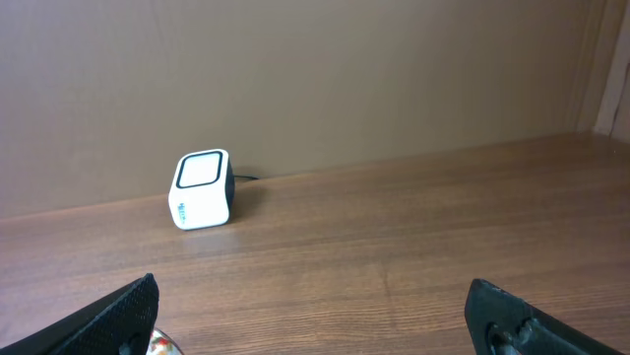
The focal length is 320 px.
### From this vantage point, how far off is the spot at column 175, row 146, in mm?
Roughly 610 mm from the viewpoint.

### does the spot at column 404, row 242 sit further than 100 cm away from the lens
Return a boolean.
false

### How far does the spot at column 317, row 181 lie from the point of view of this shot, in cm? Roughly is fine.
Depth: 59 cm.

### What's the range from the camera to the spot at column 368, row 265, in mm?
Close to 372 mm.

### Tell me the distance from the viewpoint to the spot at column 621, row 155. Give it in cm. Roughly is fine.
Around 52 cm.

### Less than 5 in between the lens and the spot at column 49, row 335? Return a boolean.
true

